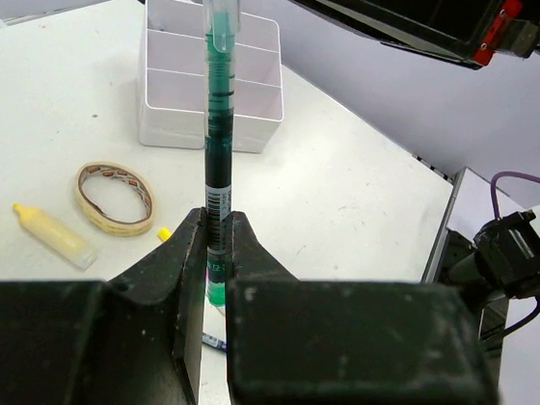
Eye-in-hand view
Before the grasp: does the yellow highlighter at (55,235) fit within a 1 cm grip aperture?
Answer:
no
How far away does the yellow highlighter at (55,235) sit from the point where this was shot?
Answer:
38.3 cm
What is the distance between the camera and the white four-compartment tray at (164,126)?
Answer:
48.4 cm
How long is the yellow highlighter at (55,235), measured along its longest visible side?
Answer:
10.3 cm
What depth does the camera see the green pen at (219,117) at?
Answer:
11.6 cm
